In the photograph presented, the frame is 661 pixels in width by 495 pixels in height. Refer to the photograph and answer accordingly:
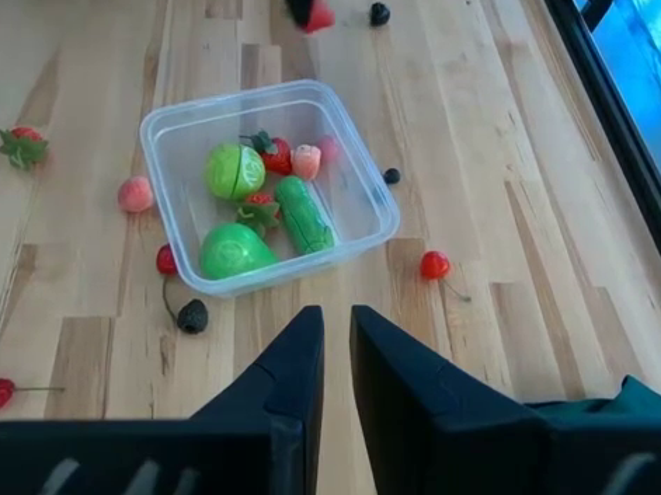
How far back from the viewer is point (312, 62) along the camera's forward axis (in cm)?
50.6

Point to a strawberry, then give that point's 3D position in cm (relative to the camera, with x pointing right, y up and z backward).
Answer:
(20, 145), at (-27.3, 9.0, -37.8)

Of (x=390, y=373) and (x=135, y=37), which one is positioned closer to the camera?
(x=390, y=373)

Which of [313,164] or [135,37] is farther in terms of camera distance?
[135,37]

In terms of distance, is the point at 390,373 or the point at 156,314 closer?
the point at 390,373

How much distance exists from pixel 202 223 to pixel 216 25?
0.259 m

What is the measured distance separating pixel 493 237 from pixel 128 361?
337 millimetres

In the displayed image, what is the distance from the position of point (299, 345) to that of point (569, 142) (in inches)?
20.62

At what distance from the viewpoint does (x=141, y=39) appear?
47.7 centimetres

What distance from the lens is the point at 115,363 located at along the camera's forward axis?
33.0 cm

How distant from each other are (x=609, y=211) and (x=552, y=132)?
0.104 metres

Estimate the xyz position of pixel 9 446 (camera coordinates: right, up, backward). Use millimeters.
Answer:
(-25, -16, -33)

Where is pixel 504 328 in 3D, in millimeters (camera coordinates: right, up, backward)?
(147, -69, -400)

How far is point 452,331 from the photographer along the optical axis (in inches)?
15.38

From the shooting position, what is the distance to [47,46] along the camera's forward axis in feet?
1.487

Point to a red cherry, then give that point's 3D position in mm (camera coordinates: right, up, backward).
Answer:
(435, 264), at (89, -14, -399)

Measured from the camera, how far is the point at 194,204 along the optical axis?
0.399 m

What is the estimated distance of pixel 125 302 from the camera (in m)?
0.351

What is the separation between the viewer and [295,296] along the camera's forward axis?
379 millimetres
